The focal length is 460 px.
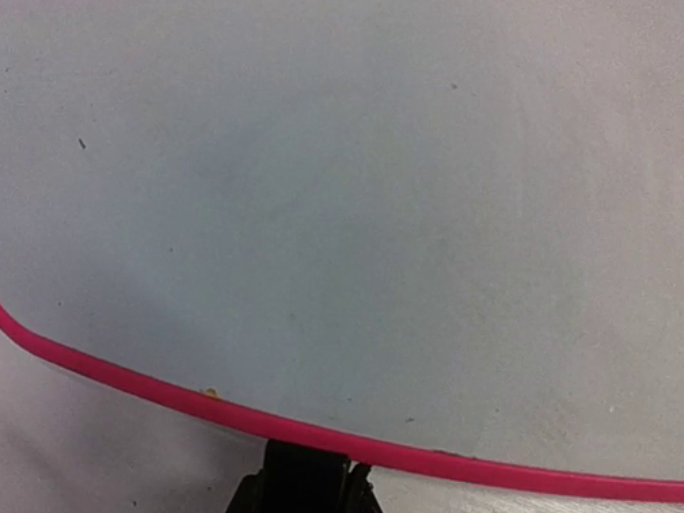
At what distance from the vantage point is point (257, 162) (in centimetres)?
14.6

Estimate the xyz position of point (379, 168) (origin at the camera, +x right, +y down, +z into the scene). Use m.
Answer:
(0.012, -0.028, 0.144)

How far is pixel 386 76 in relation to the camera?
0.16 meters

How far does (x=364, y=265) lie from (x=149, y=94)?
0.11 m

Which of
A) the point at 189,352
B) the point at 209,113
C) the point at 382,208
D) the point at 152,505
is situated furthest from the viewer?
the point at 209,113

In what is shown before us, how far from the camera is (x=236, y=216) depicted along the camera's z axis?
13.7cm

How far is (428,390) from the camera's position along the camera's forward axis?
11.0cm

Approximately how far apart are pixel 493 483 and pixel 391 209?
0.08 m

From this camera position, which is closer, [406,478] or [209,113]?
[406,478]

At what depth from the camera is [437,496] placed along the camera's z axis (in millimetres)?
97

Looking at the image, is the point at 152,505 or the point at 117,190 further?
the point at 117,190

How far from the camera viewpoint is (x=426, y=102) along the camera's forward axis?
158mm

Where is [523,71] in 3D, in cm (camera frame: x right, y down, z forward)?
(7.4, -7.4, 16.8)

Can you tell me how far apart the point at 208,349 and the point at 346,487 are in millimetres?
54

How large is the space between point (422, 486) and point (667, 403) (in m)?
0.07

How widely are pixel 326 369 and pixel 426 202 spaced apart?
0.06 m

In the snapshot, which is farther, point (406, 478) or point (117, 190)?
point (117, 190)

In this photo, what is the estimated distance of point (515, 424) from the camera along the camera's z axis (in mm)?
105

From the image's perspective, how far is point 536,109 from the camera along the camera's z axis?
15.8 cm

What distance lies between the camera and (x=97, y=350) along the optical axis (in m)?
0.12

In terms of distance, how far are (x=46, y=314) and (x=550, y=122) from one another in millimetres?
184

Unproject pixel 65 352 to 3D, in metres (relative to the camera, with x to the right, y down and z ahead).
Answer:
(-0.079, 0.028, 0.115)

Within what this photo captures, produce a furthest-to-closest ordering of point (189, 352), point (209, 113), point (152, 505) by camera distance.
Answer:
point (209, 113), point (189, 352), point (152, 505)
